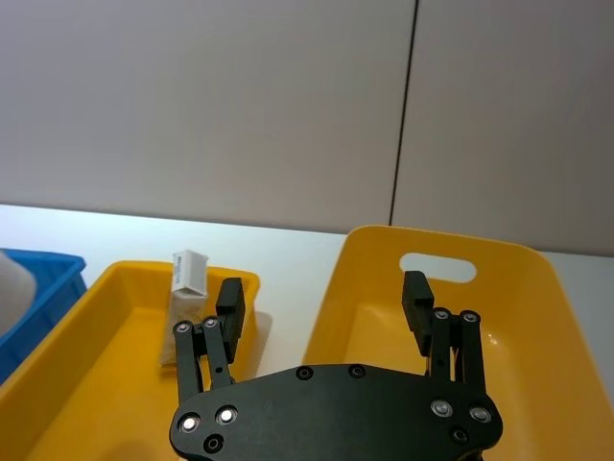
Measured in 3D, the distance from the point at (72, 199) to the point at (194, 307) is 44.2 centimetres.
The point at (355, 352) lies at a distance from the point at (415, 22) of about 38.3 centimetres.
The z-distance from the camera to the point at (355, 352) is 42.3 centimetres.
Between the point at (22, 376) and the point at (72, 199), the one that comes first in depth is the point at (22, 376).
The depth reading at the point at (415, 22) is 42.9 centimetres.
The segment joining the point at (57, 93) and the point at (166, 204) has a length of 21.8 centimetres.
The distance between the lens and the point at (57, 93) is 54.0 centimetres.
